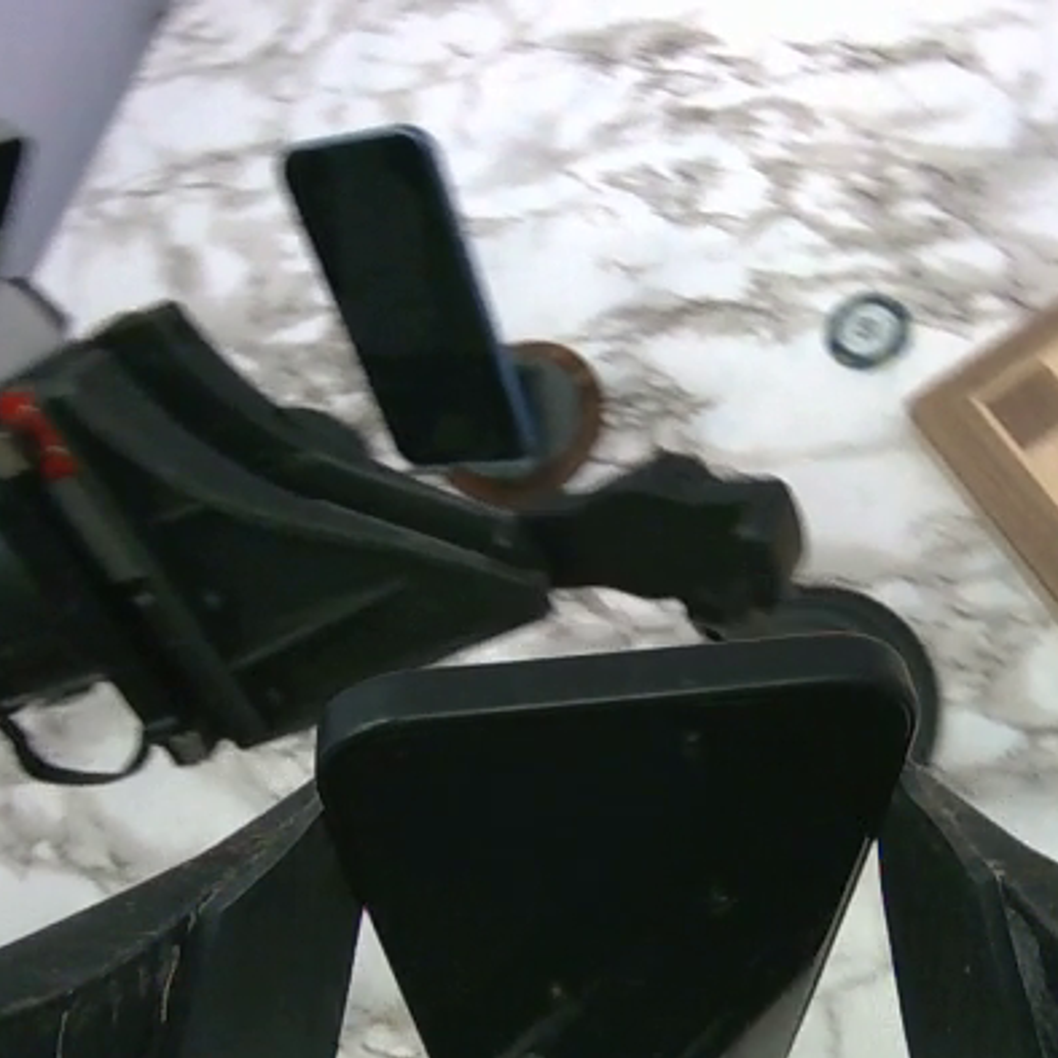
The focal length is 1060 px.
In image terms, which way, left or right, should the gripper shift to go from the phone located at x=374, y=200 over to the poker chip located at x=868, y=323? Right
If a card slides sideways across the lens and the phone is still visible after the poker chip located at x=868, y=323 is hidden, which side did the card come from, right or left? Right
